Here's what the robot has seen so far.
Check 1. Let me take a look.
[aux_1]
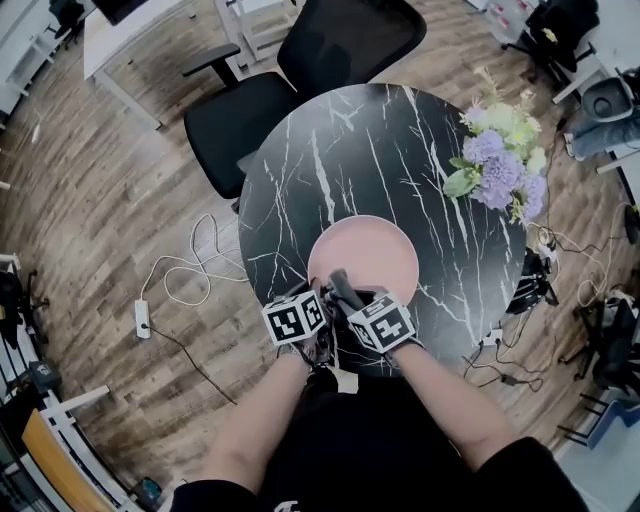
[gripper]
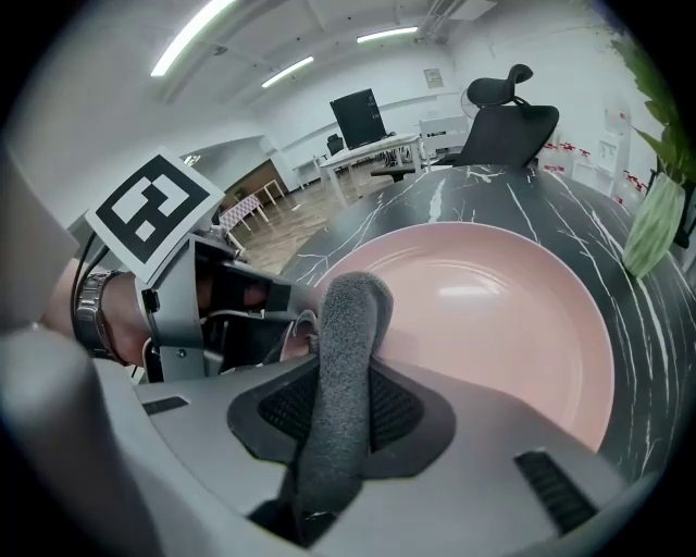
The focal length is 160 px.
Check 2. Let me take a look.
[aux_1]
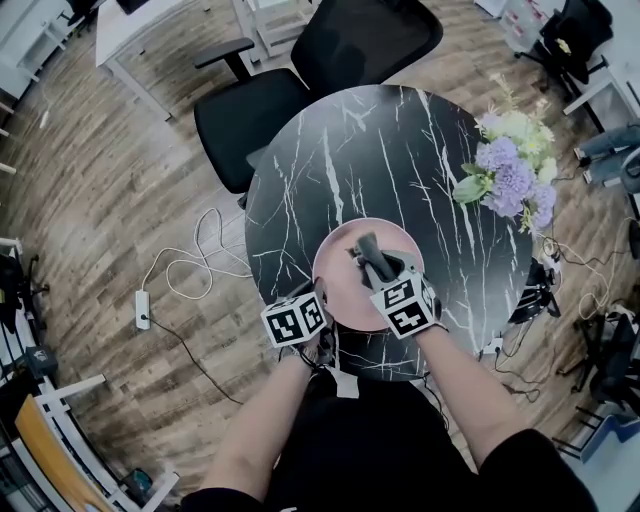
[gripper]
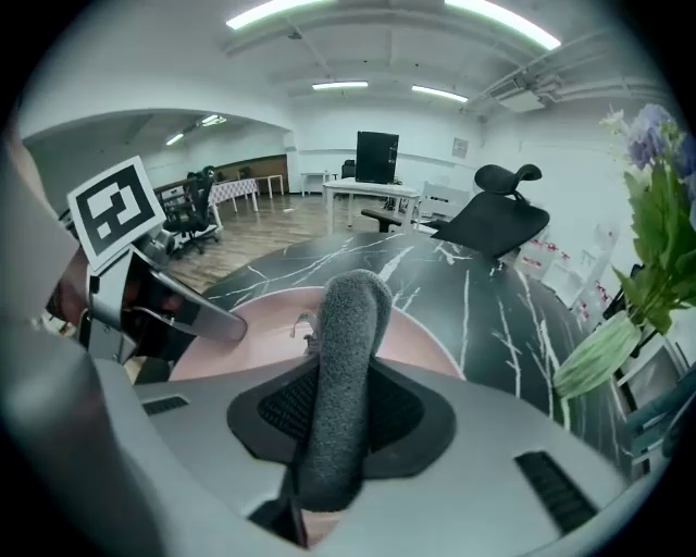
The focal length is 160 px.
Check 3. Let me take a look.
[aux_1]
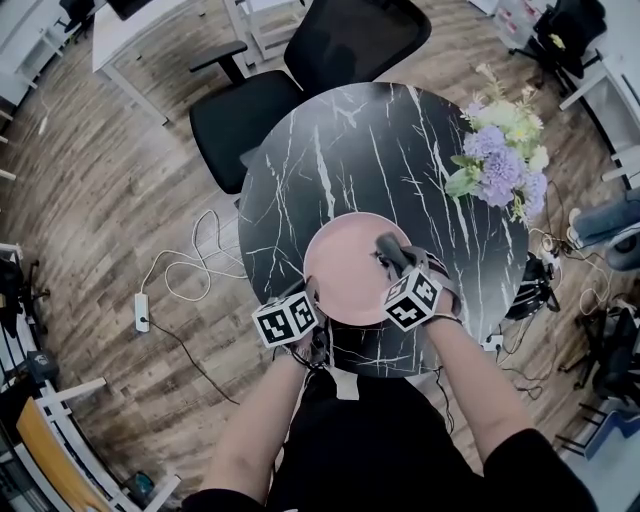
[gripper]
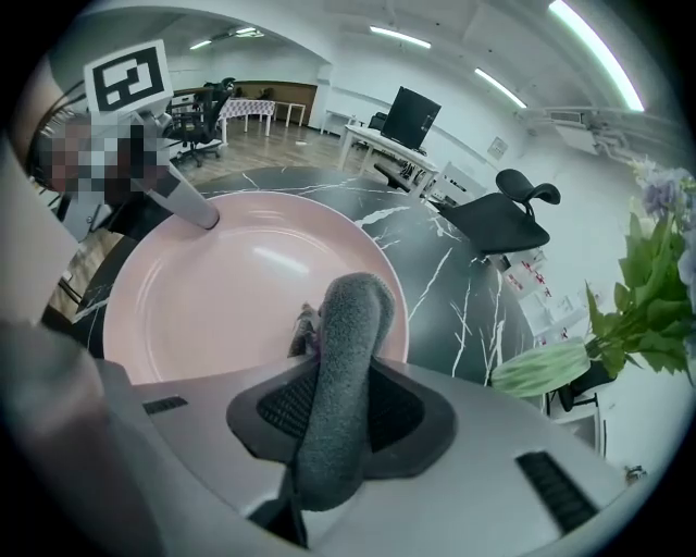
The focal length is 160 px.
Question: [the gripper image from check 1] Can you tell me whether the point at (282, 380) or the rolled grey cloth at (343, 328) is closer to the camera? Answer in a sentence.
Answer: Looking at the point at (282, 380) and the rolled grey cloth at (343, 328), what sits nearer the lens is the point at (282, 380).

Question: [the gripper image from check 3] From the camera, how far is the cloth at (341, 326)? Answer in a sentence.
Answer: The z-distance from the camera to the cloth at (341, 326) is 3.8 inches.

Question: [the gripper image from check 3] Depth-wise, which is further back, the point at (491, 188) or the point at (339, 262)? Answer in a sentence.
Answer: Between the point at (491, 188) and the point at (339, 262), the greater distance from the camera belongs to the point at (491, 188).

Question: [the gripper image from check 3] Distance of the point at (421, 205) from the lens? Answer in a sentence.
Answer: The distance between the lens and the point at (421, 205) is 16.4 inches.

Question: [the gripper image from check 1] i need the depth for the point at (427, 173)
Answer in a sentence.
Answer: The image puts the point at (427, 173) at a depth of 14.6 inches.

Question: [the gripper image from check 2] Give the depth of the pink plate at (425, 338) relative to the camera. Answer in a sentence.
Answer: From the look of it, the pink plate at (425, 338) is 5.6 inches from the camera.

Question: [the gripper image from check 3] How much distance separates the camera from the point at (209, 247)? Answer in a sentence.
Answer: From the look of it, the point at (209, 247) is 5.6 inches from the camera.

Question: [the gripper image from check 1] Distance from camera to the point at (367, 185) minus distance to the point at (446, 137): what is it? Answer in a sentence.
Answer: From the viewpoint, the point at (367, 185) is farther than the point at (446, 137) by approximately 77.4 inches.

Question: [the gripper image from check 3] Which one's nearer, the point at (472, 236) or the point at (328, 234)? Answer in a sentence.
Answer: The point at (472, 236) and the point at (328, 234) differ in depth, and the closer of them is the point at (328, 234).

